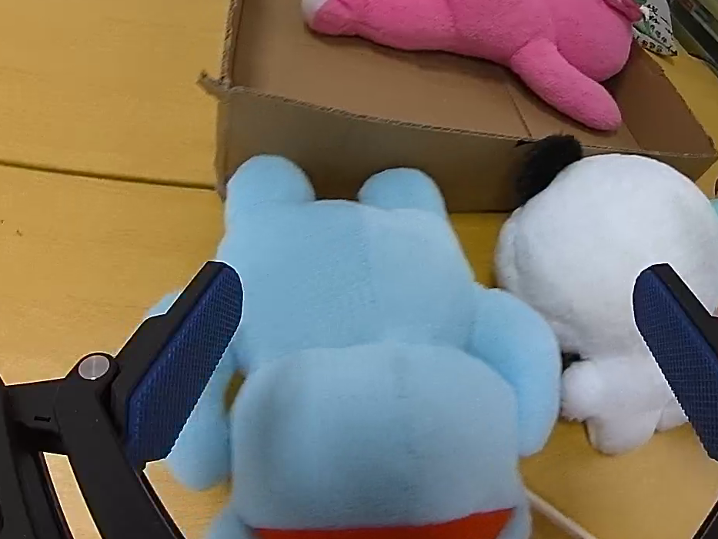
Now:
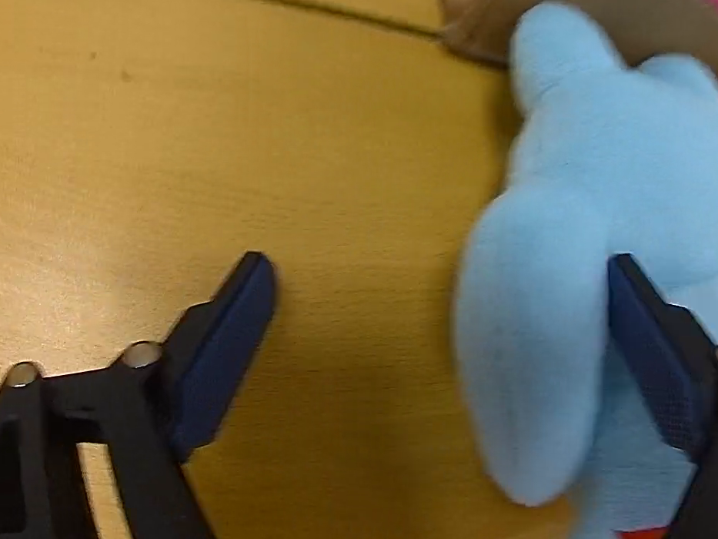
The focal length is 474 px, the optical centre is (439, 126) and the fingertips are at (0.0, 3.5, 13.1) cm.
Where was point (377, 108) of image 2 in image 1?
[161, 244]
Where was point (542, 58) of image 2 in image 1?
[237, 203]
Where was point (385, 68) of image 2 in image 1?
[169, 216]
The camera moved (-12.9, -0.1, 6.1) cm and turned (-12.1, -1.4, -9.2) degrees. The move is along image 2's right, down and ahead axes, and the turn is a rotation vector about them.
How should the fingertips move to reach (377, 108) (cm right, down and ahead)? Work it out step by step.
Match in image 1: (161, 244)
Lens distortion: too large to triangulate
Depth by eye ≈ 17.2 cm
Right of the camera = (x − centre x) × depth / focal length = (377 − 439) × 17.2 / 474 = -2.2 cm
Down from the camera = (y − centre y) × depth / focal length = (108 − 126) × 17.2 / 474 = -0.7 cm
Offset = (right, down, depth) − fingertips = (-2.2, -0.7, 17.2) − (0.0, 3.5, 13.1) = (-2.2, -4.2, 4.1) cm
Would the fingertips close on that exact spot? no
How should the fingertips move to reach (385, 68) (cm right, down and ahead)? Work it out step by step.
Match in image 1: (169, 216)
Lens distortion: too large to triangulate
Depth by eye ≈ 18.2 cm
Right of the camera = (x − centre x) × depth / focal length = (385 − 439) × 18.2 / 474 = -2.1 cm
Down from the camera = (y − centre y) × depth / focal length = (68 − 126) × 18.2 / 474 = -2.2 cm
Offset = (right, down, depth) − fingertips = (-2.1, -2.2, 18.2) − (0.0, 3.5, 13.1) = (-2.1, -5.7, 5.1) cm
Would the fingertips close on that exact spot? no
